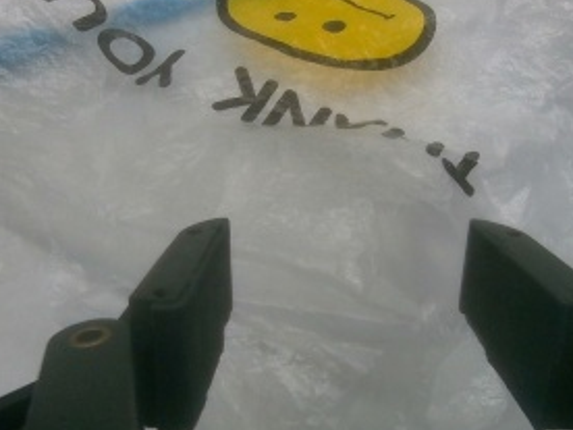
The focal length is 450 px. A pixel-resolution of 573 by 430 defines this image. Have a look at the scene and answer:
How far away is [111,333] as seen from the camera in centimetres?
6.8

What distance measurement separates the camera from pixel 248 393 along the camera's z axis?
155 millimetres

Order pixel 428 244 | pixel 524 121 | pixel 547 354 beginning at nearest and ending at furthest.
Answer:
1. pixel 547 354
2. pixel 428 244
3. pixel 524 121

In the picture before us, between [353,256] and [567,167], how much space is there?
0.12 meters

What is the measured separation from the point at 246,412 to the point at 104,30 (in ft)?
0.71

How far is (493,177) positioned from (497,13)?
0.370 ft

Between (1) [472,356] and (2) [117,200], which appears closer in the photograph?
(1) [472,356]

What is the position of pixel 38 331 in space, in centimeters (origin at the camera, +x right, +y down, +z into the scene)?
(-8.9, 4.2, 16.5)

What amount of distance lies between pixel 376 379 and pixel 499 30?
20.8cm

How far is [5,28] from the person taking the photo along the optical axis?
0.828 feet

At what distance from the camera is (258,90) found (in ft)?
0.76

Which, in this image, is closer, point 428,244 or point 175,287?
point 175,287

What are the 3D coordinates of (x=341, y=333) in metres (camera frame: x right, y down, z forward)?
(0.021, 0.044, 0.166)

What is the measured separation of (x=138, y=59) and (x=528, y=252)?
0.22m

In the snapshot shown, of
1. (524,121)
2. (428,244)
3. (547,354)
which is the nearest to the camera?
(547,354)

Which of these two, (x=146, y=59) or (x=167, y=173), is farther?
(x=146, y=59)

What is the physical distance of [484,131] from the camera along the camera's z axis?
0.22 meters

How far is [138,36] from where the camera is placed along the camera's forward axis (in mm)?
253

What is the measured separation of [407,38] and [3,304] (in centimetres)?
22.8

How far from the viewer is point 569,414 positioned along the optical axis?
7.0cm

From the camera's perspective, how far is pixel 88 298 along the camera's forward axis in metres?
0.17

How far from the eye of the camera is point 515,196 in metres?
0.20

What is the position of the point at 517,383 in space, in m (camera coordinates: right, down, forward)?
(0.041, 0.030, 0.078)
